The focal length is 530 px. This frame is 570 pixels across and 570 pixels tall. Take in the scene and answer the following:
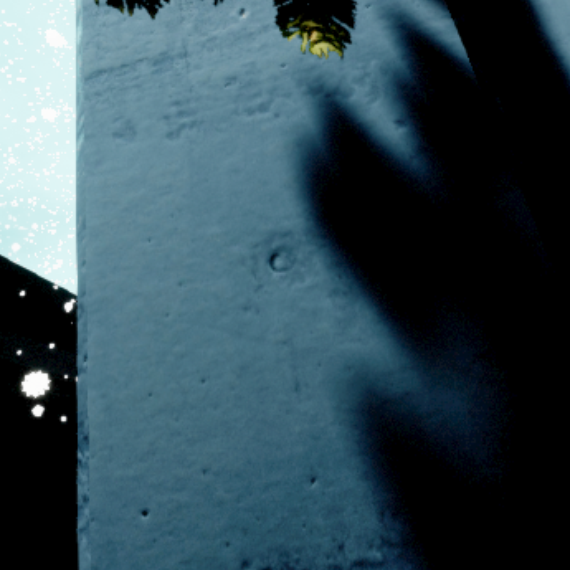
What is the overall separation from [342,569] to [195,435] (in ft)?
1.07

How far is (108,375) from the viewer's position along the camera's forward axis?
3.44 feet

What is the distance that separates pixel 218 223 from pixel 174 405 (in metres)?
0.37

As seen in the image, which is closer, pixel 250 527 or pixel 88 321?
pixel 250 527

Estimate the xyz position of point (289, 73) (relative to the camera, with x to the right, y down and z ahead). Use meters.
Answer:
(0.01, -0.49, 1.19)

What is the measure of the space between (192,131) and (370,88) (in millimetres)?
416

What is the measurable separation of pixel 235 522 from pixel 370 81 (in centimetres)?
92

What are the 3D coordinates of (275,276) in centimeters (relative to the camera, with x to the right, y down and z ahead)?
(-2, -2, 105)

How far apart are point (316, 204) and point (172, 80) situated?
50 cm

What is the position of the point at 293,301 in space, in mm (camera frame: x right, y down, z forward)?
(14, 28, 1027)

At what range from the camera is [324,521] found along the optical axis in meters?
0.91

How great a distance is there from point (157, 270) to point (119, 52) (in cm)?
62

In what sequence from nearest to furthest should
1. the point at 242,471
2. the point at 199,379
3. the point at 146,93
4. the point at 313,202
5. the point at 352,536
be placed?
the point at 352,536 → the point at 242,471 → the point at 199,379 → the point at 313,202 → the point at 146,93

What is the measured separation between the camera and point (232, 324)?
40.8 inches

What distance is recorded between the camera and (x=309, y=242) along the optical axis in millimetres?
1058

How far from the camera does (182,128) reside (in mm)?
1196

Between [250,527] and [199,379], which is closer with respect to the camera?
[250,527]

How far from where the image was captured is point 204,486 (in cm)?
96

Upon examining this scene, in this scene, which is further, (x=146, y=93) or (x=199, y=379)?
(x=146, y=93)

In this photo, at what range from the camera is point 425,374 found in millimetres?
947

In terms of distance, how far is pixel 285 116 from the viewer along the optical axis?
3.80ft

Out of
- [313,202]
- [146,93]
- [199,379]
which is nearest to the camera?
[199,379]

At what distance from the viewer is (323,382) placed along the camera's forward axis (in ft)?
3.20
